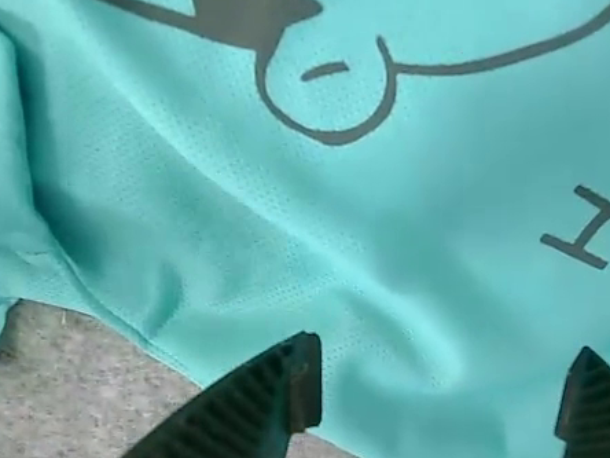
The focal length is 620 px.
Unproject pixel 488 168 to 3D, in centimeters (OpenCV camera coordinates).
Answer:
(4.2, -1.4, 14.1)

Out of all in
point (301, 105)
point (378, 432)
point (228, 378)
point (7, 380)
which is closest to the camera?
point (228, 378)

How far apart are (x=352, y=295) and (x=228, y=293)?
3.3 centimetres

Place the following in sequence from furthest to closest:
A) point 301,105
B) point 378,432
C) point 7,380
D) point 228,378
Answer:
point 7,380
point 378,432
point 301,105
point 228,378

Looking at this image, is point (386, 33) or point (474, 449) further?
point (474, 449)

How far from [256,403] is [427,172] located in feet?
0.221

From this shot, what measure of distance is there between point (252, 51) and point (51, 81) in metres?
0.046

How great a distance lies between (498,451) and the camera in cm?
18.0

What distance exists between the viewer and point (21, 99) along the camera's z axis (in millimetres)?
146

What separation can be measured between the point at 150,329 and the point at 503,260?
9.4 cm

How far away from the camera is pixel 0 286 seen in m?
0.173

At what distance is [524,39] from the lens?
0.410 ft

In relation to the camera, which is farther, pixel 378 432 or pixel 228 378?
pixel 378 432

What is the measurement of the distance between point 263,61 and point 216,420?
0.074m

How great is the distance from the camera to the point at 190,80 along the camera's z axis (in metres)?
0.137

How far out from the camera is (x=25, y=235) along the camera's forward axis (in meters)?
0.158

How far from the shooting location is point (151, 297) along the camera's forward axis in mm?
165

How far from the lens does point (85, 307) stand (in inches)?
6.46

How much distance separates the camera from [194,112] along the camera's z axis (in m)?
0.138

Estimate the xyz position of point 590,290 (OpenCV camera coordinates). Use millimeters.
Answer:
(74, 16, 155)

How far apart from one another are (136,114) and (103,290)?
48 mm

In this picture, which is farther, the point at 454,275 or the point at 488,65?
the point at 454,275

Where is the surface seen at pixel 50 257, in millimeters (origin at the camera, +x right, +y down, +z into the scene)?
(-63, 7, 161)
